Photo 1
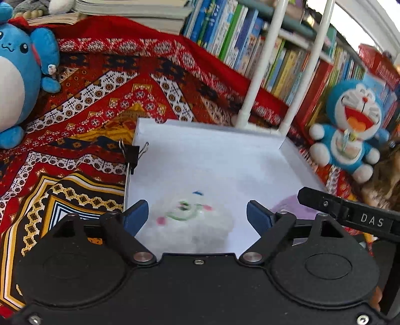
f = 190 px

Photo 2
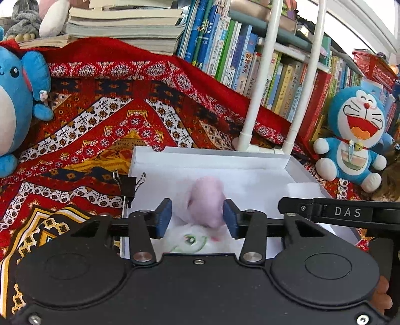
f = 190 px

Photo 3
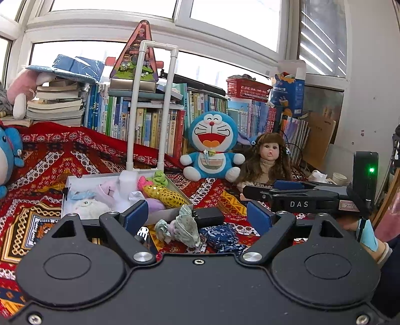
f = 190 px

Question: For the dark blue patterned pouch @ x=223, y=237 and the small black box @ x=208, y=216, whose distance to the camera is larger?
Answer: small black box

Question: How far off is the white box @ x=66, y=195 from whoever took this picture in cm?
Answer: 36.9

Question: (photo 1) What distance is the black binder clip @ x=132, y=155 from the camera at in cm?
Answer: 21.5

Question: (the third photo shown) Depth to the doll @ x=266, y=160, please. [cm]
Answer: 59.4

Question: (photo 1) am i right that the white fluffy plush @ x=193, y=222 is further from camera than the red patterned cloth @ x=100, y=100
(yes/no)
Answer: no

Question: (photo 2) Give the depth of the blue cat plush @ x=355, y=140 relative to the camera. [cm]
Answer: 31.5

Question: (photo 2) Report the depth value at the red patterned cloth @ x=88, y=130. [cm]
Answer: 27.4

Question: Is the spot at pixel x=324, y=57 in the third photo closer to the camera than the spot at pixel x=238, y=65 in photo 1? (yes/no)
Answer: no

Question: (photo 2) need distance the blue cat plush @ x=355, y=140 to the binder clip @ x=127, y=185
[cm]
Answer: 46.0

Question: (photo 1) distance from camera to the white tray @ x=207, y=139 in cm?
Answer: 31.2

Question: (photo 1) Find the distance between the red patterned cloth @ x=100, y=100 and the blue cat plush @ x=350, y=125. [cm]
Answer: 53.2

